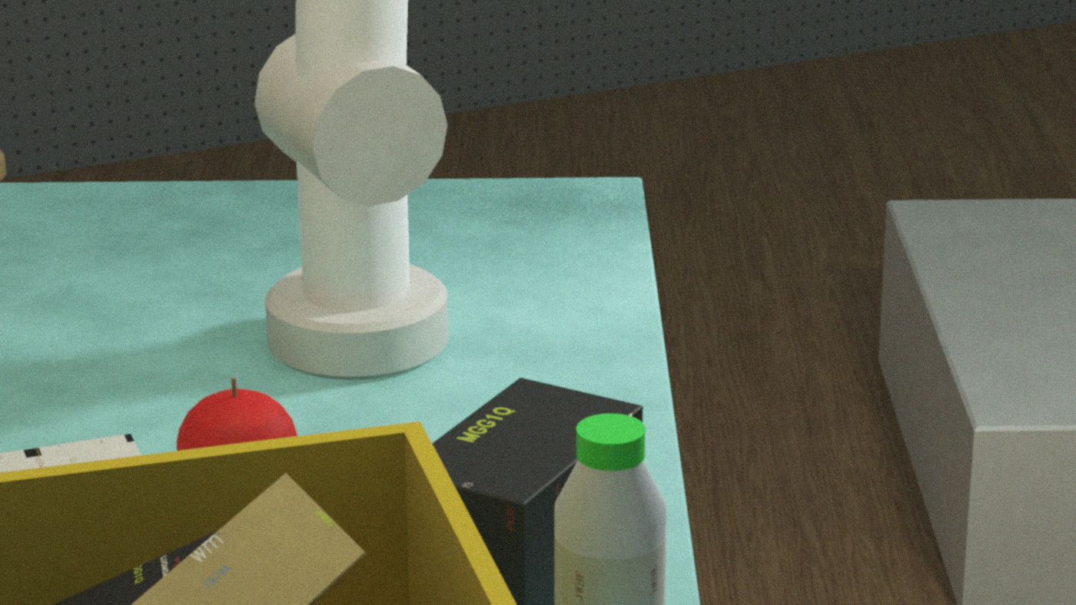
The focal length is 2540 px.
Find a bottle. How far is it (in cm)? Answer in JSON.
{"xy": [610, 520], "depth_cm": 109.3}
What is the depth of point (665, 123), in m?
4.221
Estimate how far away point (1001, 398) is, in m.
2.702
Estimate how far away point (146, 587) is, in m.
1.046
